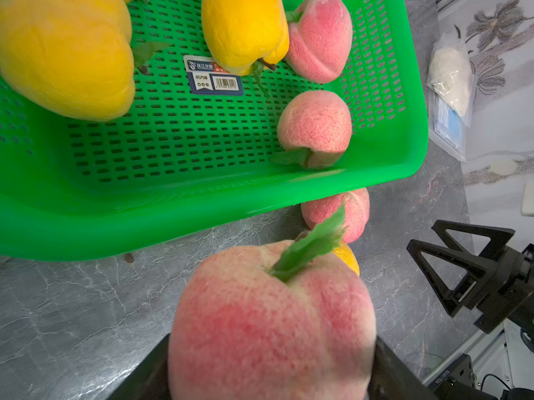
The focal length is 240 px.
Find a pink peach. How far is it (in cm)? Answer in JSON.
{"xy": [267, 334], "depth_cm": 6.9}
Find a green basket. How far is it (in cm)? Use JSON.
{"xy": [182, 218], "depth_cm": 11.9}
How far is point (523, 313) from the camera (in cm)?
23.0
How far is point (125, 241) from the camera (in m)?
0.105
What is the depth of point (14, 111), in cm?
13.9
